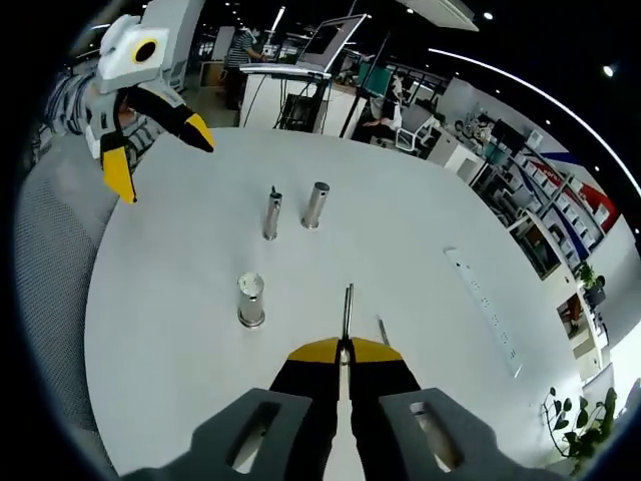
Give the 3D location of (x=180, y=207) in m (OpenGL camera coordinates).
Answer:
(-0.215, 0.052, -0.238)

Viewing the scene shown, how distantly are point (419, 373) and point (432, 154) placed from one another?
139.92 inches

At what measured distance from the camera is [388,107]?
75.35 inches

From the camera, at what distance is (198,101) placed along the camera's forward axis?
2451 mm

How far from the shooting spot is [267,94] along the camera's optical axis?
1.485 m

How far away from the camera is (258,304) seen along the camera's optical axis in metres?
0.157

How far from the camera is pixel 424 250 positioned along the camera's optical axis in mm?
355

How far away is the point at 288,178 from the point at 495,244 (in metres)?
0.616

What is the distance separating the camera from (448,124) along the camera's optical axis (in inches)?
151.58

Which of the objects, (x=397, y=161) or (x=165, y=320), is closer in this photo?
(x=165, y=320)

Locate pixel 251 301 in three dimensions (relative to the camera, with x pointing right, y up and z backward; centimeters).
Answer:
(-6.1, -4.2, -14.7)

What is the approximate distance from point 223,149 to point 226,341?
0.371 m

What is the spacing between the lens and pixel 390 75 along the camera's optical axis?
1248mm

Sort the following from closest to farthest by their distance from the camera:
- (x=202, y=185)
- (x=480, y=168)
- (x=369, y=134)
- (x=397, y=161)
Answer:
(x=202, y=185)
(x=397, y=161)
(x=369, y=134)
(x=480, y=168)

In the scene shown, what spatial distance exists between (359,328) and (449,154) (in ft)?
11.137

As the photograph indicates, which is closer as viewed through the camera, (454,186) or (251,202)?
(251,202)

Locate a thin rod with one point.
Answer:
[348,306]

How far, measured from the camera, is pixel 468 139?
10.903 feet
